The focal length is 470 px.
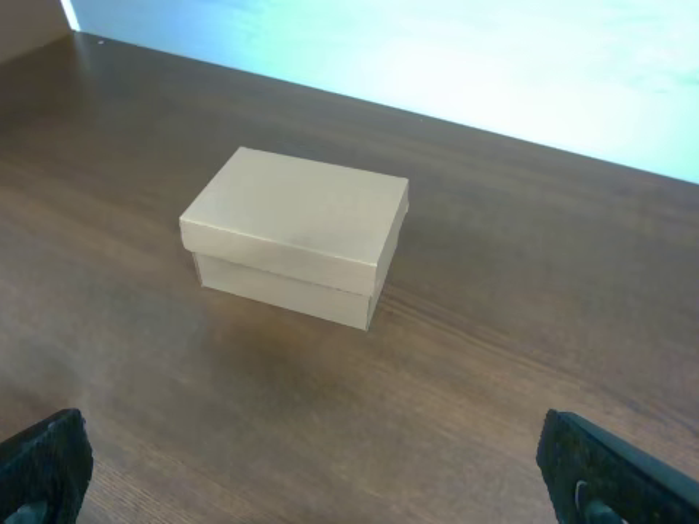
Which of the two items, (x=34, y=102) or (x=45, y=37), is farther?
(x=45, y=37)

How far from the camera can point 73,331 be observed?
18.55 inches

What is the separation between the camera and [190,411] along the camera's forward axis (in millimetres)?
419

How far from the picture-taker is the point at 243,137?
2.431 feet

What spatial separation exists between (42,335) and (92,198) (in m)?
0.228

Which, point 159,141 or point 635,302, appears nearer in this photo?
point 635,302

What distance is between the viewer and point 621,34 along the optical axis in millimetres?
623

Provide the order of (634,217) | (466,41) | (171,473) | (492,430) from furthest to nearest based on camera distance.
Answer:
(466,41)
(634,217)
(492,430)
(171,473)

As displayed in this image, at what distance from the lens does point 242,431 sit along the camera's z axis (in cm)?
40.9

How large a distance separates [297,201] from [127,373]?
23.5 centimetres

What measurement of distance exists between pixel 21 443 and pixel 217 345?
0.409 meters

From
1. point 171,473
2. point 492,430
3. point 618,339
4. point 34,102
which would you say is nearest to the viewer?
point 171,473

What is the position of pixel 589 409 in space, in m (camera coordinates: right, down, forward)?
(0.216, 0.134, 0.441)

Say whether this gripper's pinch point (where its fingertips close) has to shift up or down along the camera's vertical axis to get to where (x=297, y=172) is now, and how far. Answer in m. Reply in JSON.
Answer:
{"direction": "up", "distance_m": 0.130}

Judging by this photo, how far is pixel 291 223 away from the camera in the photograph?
0.447 meters

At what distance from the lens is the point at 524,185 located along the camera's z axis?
68.0cm

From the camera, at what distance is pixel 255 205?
18.26 inches

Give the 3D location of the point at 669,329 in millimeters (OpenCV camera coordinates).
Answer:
(332, 71, 511)

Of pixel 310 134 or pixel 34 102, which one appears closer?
pixel 310 134

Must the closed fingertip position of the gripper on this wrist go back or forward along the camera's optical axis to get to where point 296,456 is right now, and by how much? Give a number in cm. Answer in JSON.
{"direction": "forward", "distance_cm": 30.1}

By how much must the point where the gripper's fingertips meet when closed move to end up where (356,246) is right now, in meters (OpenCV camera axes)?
(0.011, -0.048, 0.334)

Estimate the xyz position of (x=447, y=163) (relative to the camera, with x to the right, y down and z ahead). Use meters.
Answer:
(0.144, -0.146, 0.711)

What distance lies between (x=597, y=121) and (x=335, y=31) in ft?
1.406

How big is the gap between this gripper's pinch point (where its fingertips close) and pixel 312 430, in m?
0.339

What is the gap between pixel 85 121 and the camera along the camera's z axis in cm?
76.2

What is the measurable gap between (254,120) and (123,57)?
395 mm

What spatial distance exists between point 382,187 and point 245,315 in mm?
197
